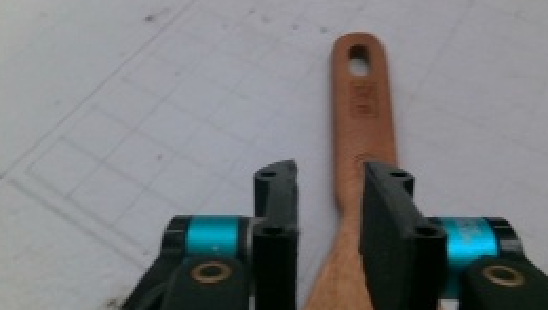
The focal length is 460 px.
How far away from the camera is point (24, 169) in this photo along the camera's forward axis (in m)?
0.19

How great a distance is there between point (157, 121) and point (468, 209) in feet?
0.43

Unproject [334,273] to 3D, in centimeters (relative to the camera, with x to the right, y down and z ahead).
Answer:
(2.1, 4.1, 15.6)

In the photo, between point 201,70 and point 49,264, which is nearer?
point 49,264

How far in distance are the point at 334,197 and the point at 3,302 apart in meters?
0.12

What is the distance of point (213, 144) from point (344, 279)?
7.8 cm

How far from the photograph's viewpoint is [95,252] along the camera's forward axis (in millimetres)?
166

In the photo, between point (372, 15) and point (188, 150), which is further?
point (372, 15)

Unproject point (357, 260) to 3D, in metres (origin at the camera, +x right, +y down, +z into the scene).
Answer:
(0.029, 0.037, 0.158)

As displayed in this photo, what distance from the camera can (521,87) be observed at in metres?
0.21

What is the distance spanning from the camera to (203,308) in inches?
2.45

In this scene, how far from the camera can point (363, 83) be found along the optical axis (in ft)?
0.65

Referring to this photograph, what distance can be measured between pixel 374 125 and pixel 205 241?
11.8 cm

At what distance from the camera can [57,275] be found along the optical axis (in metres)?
0.16

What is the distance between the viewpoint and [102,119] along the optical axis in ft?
0.66

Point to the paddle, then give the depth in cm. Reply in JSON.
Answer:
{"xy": [361, 129], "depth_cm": 18.2}

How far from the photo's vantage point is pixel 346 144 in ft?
0.59

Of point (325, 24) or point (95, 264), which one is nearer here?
point (95, 264)
